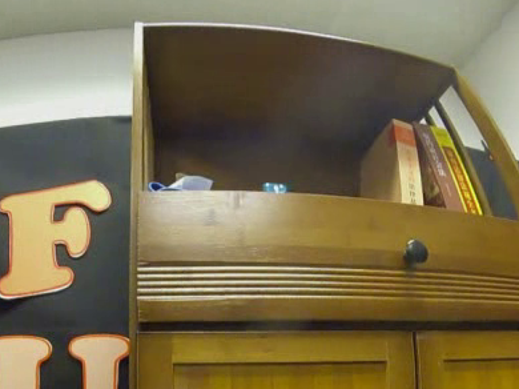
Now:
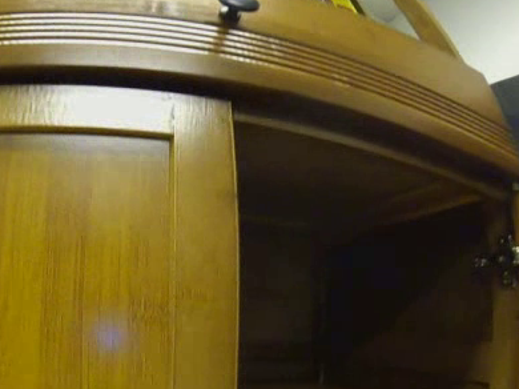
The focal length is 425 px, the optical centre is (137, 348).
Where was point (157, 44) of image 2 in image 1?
[380, 296]
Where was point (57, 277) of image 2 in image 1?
out of view
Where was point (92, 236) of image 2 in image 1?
out of view
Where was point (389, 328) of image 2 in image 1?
out of view
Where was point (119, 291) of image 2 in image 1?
out of view
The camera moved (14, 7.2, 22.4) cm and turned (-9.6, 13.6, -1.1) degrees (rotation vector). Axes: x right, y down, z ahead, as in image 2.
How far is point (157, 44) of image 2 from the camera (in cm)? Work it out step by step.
In image 1: (380, 296)
Lens distortion: too large to triangulate
Estimated depth ~ 18.1 cm
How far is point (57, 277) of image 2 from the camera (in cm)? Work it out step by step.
In image 1: out of view, so can't triangulate
Estimated depth ~ 19.2 cm
